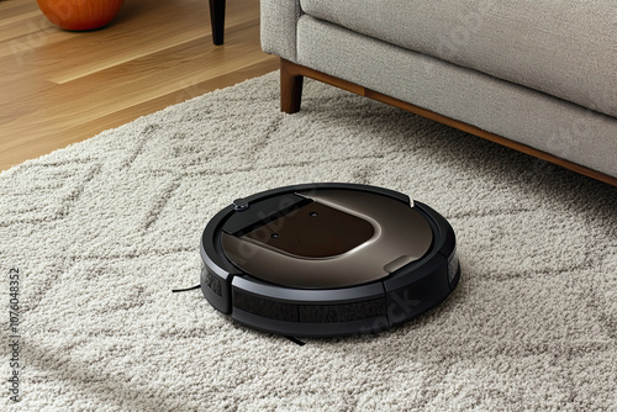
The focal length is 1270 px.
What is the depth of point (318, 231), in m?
1.883
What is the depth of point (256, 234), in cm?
189.3
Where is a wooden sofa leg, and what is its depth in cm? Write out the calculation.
Location: (290, 88)
Edges: (286, 61), (291, 112)
Size in pixels = sqrt((291 - 286)**2 + (112 - 61)**2) = 51 px
Real size ~ 10.3 cm
Depth = focal length * real size / size in pixels = 1270 * 10.3 / 51 = 256.5 cm
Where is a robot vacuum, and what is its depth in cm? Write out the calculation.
Location: (326, 260)
Edges: (205, 263), (457, 258)
Size in pixels = sqrt((457 - 205)**2 + (263 - 258)**2) = 252 px
Real size ~ 36.5 cm
Depth = focal length * real size / size in pixels = 1270 * 36.5 / 252 = 183.9 cm
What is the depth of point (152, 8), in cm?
336.2
